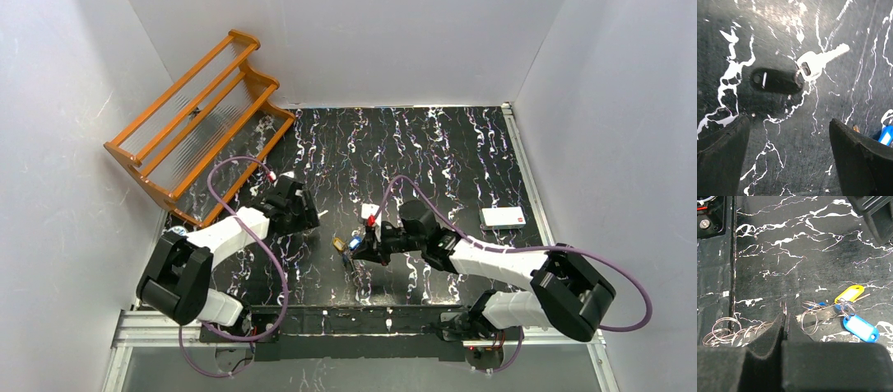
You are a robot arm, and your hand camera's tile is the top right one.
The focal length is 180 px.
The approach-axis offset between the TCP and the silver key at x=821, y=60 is 2.0 inches.
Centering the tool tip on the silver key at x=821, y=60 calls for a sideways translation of 1.2 inches to the right.
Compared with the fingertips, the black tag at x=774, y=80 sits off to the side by 0.5 inches to the left.
